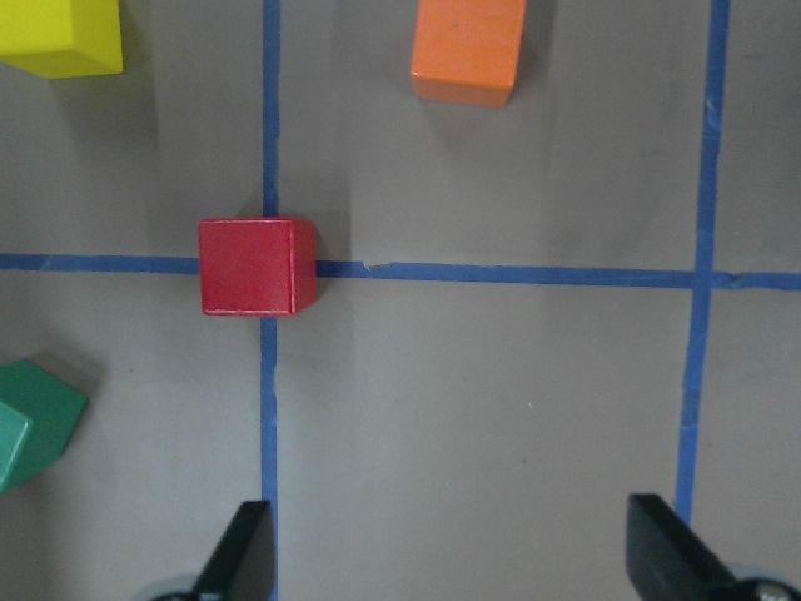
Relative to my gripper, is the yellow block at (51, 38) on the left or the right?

That's left.

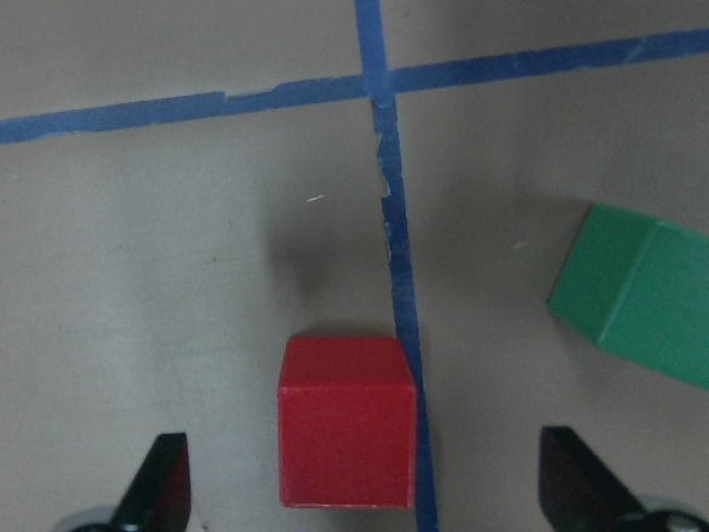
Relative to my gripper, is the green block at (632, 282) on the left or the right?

That's right.

